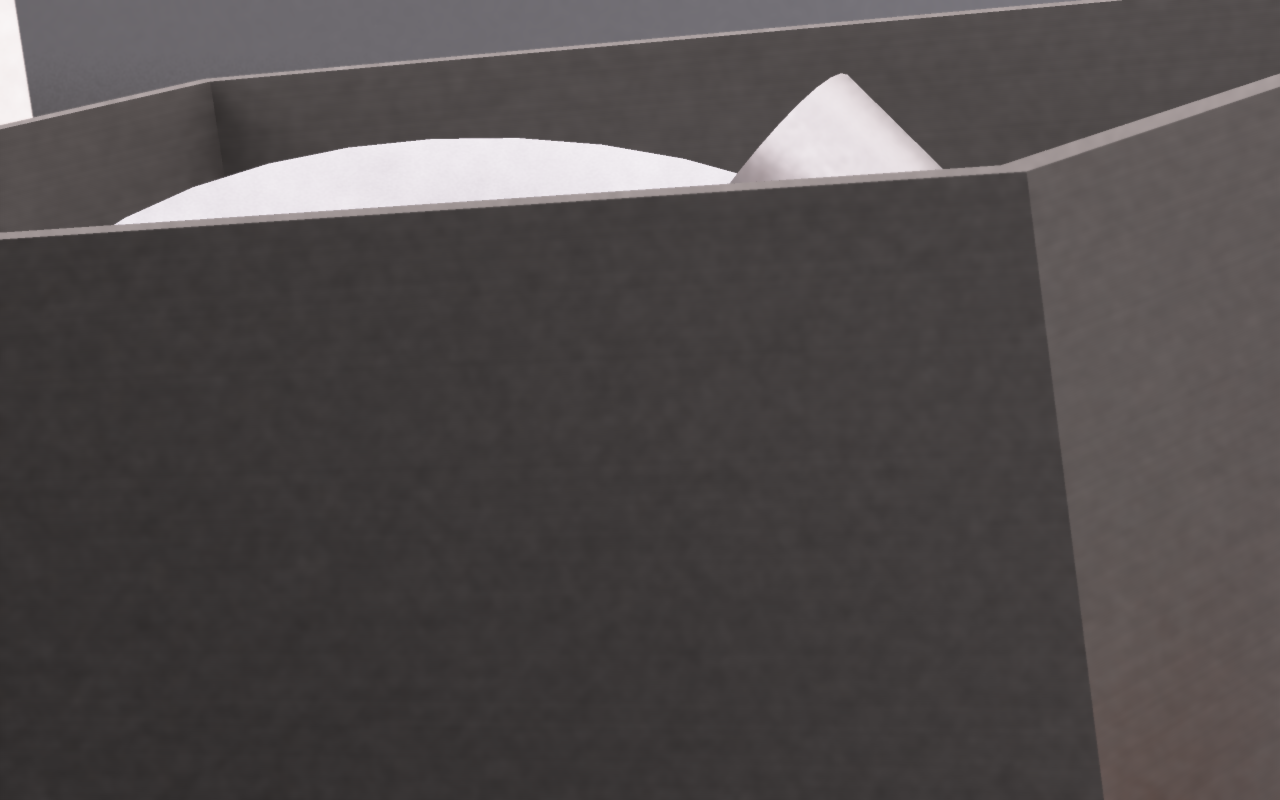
Prompt: Please report the distance between the lens and the spot at 759,129. I need it in centimeters. Use a full sentence.
Response: The spot at 759,129 is at a depth of 105.1 centimeters.

Prompt: What's the z-distance of the spot at 511,734 from the camera? I need it in centimeters. Use a full sentence.
Response: From where the picture was taken, the spot at 511,734 is about 75.8 centimeters away.

Prompt: I need the actual distance from the spot at 204,636 to the spot at 373,497, not the on-screen one. I need it in centimeters. Use a full sentence.
Response: The segment joining the spot at 204,636 and the spot at 373,497 has a length of 4.8 centimeters.

Prompt: How far away from the viewer does the spot at 204,636 sit? I need it in centimeters. Use a full sentence.
Response: From where the picture was taken, the spot at 204,636 is about 79.0 centimeters away.

Prompt: Give me the range from the camera to the spot at 1259,322. I need it in centimeters. Use a full sentence.
Response: Measured from the camera, the spot at 1259,322 is 74.8 centimeters away.

Prompt: Say whether the spot at 234,702 is located less than 40 centimeters from the camera that shot this. Write 1 for yes and 0 for no.
Response: 0

Prompt: Find the distance between the spot at 553,748 and the camera. I need it in centimeters. Use a full sentence.
Response: From where the picture was taken, the spot at 553,748 is about 75.3 centimeters away.

